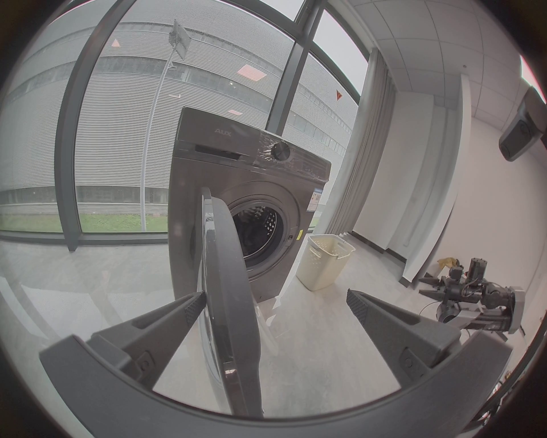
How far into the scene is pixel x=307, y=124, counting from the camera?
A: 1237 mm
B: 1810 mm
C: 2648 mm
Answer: A
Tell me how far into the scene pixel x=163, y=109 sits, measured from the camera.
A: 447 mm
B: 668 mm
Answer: B
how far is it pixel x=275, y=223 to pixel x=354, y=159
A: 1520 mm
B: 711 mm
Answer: A
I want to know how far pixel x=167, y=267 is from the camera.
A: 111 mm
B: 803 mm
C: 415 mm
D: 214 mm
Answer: B
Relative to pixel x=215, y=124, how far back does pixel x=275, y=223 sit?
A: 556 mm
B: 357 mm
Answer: B
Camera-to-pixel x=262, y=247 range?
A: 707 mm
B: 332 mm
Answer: A
